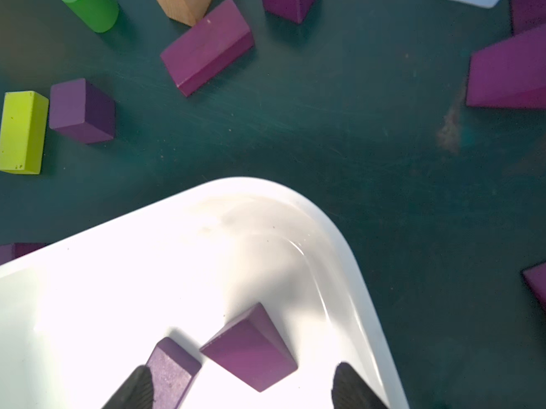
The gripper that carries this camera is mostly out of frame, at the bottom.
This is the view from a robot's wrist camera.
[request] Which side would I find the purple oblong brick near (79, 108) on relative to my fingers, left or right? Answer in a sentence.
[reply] Compared with the jaws, the purple oblong brick near (79, 108) is off to the left.
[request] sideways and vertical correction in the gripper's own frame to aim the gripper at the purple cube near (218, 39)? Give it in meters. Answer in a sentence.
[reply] The sideways and vertical offset from the gripper's axis to the purple cube near (218, 39) is 0.014 m to the left and 0.108 m up.
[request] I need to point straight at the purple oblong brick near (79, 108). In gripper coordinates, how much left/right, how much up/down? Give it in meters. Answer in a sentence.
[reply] Aligning the claw with the purple oblong brick near (79, 108) in the gripper's own frame takes 0.107 m to the left and 0.070 m up.
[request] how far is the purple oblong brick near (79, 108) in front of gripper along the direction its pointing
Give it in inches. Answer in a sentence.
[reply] Only counting the approach direction, the purple oblong brick near (79, 108) is forward of the fingertip plane by 5.5 in.
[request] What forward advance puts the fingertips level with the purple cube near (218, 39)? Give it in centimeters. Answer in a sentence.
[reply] The forward offset of the purple cube near (218, 39) from the gripper's fingertips along the gripper's pointing direction is 15.2 cm.
